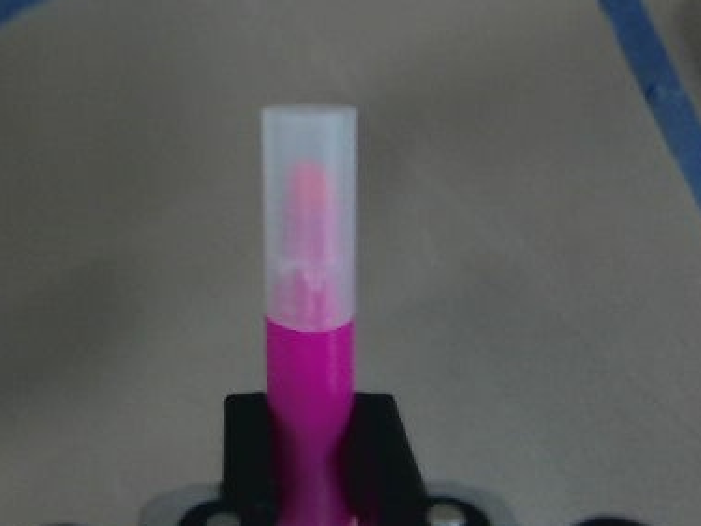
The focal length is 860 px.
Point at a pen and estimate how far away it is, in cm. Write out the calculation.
Position in the image: (308, 142)
Edge pixels: (267, 344), (353, 344)
Size in pixels = 353 − 267 = 86 px
True size ≈ 1.4 cm
Distance = focal length × true size / size in pixels = 860 × 1.4 / 86 = 14.0 cm
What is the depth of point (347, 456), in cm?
14.5
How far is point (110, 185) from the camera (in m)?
0.23
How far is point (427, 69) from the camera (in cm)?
22.2
